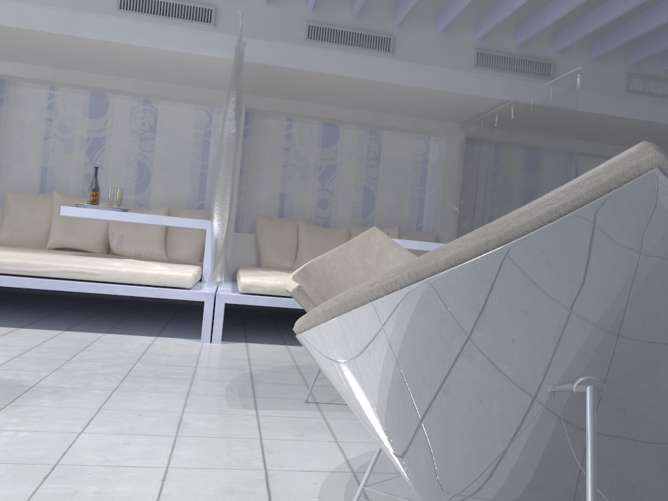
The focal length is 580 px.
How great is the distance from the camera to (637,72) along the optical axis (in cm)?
502

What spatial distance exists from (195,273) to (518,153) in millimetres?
2690

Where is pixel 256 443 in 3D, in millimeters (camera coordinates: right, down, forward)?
(-238, 592, 1770)

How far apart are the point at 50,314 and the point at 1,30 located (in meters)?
2.13

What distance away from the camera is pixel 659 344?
2.28ft

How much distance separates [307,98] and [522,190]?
215 centimetres

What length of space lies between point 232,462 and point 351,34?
376cm

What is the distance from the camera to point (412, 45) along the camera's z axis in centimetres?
467

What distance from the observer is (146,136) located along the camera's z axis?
18.0 feet

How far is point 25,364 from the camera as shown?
8.15 feet

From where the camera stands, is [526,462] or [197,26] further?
[197,26]

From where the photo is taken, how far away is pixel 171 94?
17.4 feet

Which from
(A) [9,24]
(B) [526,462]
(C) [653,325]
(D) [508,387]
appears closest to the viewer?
(C) [653,325]

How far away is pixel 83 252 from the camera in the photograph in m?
4.95

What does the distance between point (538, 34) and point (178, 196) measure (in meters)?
3.52

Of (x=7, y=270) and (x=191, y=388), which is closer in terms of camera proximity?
(x=191, y=388)

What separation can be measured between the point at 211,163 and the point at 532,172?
2.96 meters

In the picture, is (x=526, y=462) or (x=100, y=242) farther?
(x=100, y=242)

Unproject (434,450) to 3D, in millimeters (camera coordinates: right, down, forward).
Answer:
(152, 302, 874)

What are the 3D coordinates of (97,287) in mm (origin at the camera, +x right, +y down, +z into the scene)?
(-1353, 211, 3310)

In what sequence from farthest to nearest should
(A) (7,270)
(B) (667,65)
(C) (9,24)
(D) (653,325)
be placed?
1. (B) (667,65)
2. (C) (9,24)
3. (A) (7,270)
4. (D) (653,325)

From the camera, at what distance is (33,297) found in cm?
477

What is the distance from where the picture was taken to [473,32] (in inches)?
187
